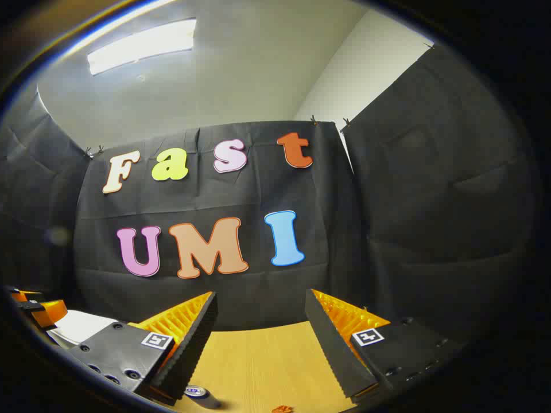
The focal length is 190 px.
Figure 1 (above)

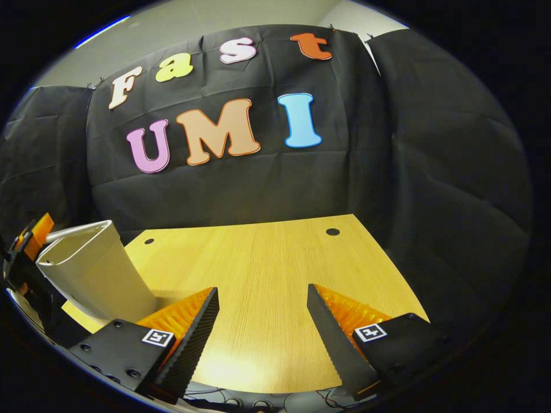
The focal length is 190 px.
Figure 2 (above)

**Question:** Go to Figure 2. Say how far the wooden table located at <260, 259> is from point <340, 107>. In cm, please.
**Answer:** 82.5 cm

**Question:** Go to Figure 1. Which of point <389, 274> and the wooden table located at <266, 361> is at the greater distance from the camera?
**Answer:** point <389, 274>

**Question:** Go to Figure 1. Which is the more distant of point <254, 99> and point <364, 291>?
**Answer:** point <254, 99>

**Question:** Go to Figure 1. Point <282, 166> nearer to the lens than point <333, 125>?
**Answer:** yep

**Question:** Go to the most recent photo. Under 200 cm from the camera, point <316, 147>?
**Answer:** yep

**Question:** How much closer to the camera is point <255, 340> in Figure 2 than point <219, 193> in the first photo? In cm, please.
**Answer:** 68.6 cm

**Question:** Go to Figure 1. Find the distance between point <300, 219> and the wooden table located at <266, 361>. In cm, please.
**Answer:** 73.7 cm

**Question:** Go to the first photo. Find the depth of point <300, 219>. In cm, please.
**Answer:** 94.2 cm

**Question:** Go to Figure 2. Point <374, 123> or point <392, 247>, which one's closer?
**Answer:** point <374, 123>

